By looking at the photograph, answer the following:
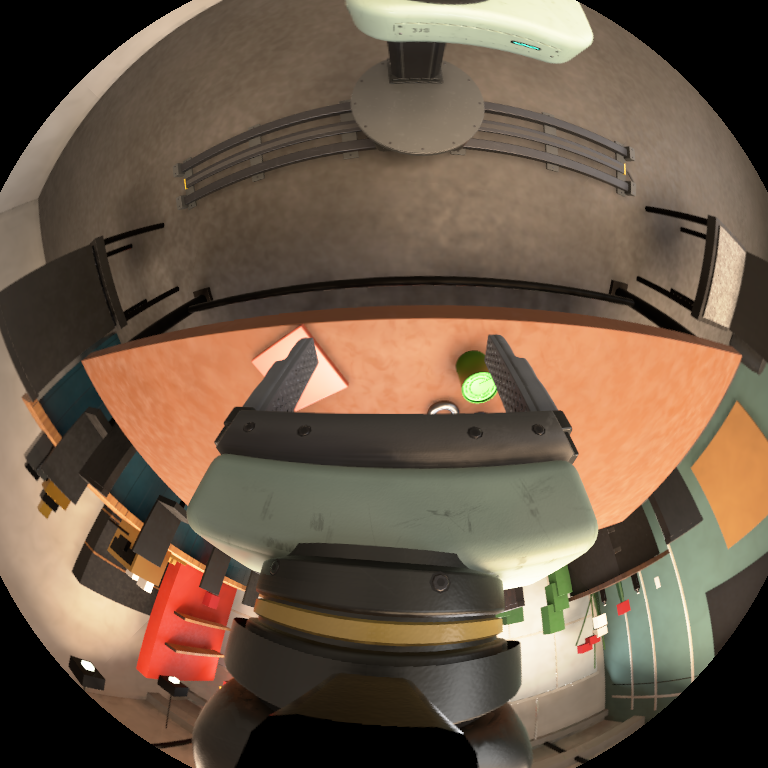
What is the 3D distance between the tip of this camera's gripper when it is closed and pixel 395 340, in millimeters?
220

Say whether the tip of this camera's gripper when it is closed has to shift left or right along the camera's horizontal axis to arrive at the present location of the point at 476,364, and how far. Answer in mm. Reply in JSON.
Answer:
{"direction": "right", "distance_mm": 119}

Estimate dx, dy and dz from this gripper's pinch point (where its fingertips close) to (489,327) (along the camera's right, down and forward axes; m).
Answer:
(0.144, -0.060, 0.188)

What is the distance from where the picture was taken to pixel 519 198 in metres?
0.762

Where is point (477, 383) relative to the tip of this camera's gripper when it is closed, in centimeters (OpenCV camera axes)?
(11.9, 2.2, 17.9)

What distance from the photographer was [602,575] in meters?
1.817

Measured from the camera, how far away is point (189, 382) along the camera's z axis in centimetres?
47.0

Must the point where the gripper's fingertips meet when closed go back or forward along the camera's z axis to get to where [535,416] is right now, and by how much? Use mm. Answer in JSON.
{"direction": "back", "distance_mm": 90}

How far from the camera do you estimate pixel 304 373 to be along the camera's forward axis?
14.9cm

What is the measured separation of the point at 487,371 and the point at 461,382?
4.1 cm

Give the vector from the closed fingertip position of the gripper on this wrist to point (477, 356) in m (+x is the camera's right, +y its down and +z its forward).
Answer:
(0.127, -0.017, 0.199)

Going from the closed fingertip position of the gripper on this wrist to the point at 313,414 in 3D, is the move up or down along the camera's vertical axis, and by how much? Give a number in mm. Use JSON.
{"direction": "down", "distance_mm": 33}

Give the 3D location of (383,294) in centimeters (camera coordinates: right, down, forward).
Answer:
(-0.2, -39.1, 108.5)

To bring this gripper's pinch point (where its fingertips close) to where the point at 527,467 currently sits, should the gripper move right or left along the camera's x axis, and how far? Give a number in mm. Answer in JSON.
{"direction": "right", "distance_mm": 27}

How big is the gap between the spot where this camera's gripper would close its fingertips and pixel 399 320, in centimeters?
20.8

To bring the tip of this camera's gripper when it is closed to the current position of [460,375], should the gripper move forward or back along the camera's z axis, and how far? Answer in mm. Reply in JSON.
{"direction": "forward", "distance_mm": 198}

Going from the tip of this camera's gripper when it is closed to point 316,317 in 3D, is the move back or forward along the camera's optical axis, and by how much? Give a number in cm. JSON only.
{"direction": "forward", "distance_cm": 22.6}

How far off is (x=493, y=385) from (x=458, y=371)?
0.059 meters

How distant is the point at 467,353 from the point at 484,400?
7.5 centimetres

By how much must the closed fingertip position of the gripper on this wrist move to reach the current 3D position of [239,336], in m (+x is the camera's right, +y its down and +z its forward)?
(-0.259, -0.059, 0.231)
